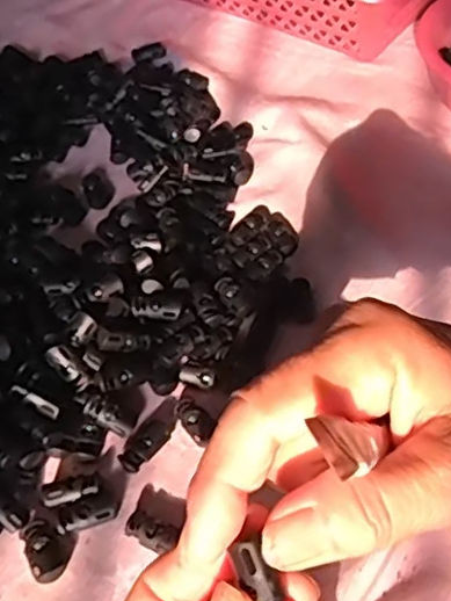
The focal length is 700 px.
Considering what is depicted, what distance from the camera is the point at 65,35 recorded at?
0.61 meters

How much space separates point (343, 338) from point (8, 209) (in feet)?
1.05

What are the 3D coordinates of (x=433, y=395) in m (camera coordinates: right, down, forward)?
(0.061, 0.028, 0.202)

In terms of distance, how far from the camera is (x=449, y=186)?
18.30 inches

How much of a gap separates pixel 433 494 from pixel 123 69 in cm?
47.6

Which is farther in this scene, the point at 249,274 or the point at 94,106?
the point at 94,106

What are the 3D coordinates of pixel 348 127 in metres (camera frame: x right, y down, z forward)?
(0.091, -0.129, 0.505)

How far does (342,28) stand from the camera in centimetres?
54.0

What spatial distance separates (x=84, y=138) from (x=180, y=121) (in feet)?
0.23

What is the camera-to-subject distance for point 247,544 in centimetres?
19.6

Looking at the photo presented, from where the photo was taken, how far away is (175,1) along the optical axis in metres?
0.63

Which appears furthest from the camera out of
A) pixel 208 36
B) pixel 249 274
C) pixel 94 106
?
pixel 208 36

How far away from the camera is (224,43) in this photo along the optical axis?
1.946 ft

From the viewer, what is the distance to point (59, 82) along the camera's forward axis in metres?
0.55

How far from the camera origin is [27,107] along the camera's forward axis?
528 mm

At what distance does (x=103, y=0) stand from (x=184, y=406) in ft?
1.41

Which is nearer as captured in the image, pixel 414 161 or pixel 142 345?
pixel 142 345

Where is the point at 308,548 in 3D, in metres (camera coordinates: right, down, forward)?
(0.023, 0.067, 0.193)

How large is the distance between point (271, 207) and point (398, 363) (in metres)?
0.28

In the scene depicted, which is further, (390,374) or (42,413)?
(42,413)

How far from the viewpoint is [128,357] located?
0.39 meters

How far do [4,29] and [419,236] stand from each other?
0.41 meters

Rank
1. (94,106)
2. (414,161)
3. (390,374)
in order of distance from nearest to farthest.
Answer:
1. (390,374)
2. (414,161)
3. (94,106)
